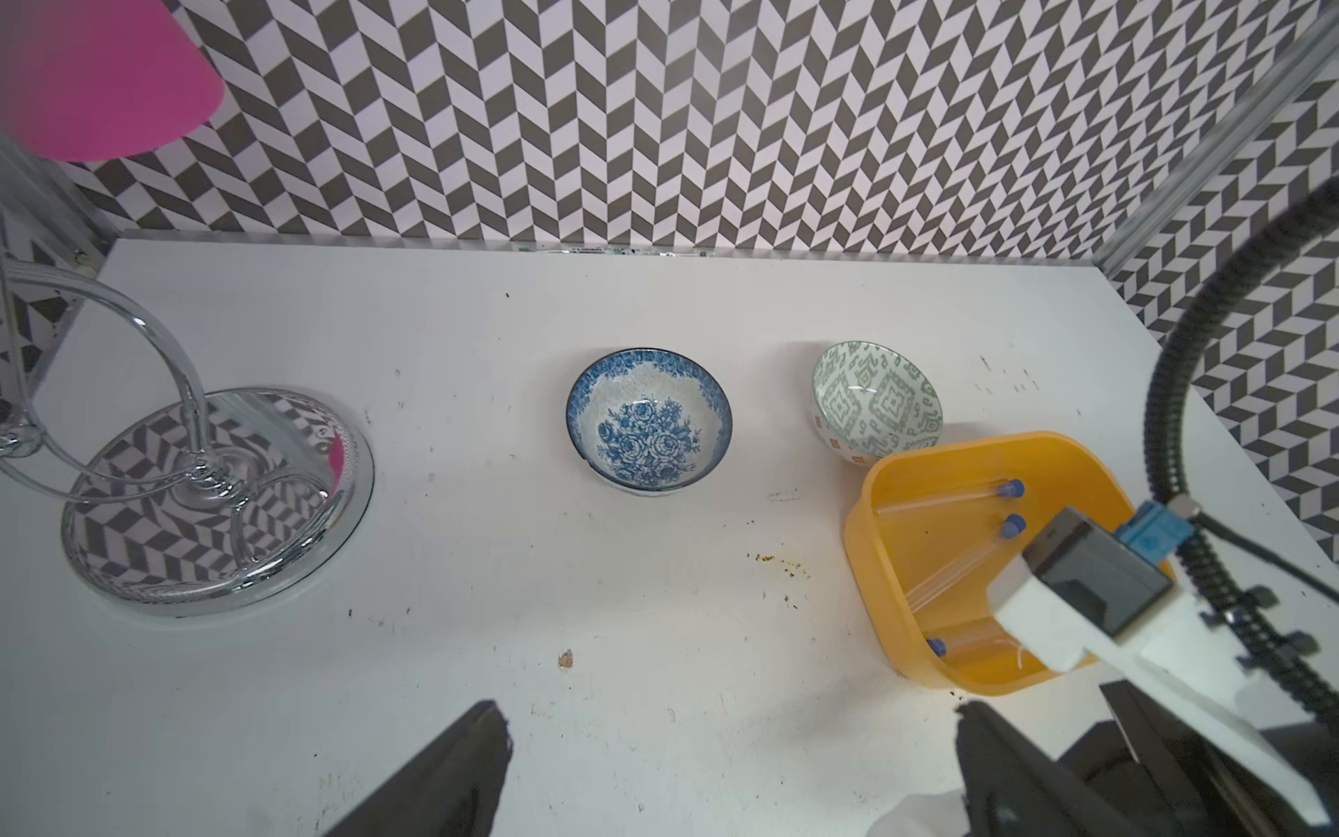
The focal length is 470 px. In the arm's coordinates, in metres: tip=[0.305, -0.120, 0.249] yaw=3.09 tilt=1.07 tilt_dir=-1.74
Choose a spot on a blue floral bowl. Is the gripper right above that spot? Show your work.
Blue floral bowl: pixel (648, 408)
Going straight down, the gripper lands at: (626, 758)
Gap right in the picture ≈ -0.003 m
Gap up in the picture ≈ 0.230 m
Picture right, in the arm's axes = (cos(yaw), sin(yaw)) = (cos(3.09), sin(3.09)) = (-0.999, 0.052)
Picture up, in the arm's axes = (-sin(yaw), cos(yaw)) = (-0.052, -0.999)
Move = gap right · picture right + gap up · picture up = -0.003 · (-0.999, 0.052) + 0.230 · (-0.052, -0.999) = (-0.009, -0.230) m
Goal = tip + move = (0.305, -0.120) + (-0.009, -0.230) = (0.296, -0.350) m
Length of the move = √((-0.009)² + (-0.230)²) = 0.230 m
Lined up (within 0.02 m)? 0.230 ≥ 0.02, so no
